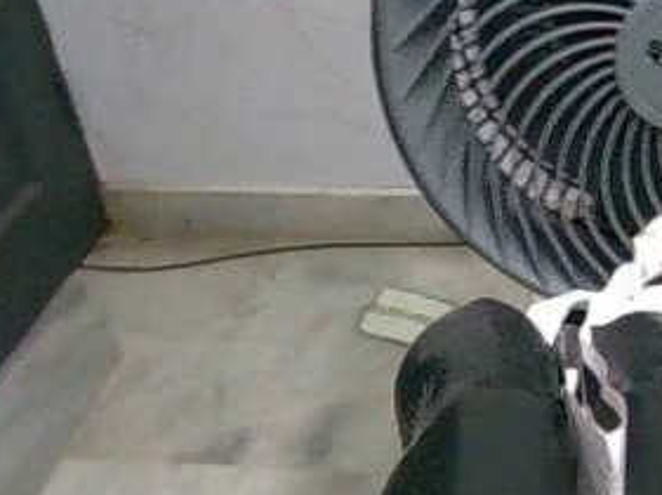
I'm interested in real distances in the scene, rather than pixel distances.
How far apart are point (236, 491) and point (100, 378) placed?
0.915ft

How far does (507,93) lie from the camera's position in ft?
1.296

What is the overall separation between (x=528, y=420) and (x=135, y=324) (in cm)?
130.0

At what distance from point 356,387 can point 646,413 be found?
111.4cm

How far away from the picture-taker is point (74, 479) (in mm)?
1133

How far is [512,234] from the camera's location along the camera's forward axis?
1.384 feet

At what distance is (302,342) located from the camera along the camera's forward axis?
1254mm

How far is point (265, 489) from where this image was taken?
42.19 inches

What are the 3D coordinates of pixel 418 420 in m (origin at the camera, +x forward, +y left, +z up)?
(0.078, -0.007, -0.014)

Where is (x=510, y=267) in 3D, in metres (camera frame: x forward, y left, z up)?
(0.427, -0.081, -0.009)

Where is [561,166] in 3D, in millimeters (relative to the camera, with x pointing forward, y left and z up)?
(400, -99, 35)

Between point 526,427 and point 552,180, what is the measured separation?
1.145ft

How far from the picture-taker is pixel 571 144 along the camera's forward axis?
39.8 centimetres

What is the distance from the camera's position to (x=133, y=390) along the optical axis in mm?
1238

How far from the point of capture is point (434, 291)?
129.8cm

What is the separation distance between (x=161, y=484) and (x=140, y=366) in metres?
0.209

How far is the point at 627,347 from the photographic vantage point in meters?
0.087

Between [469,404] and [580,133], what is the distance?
34.2 centimetres
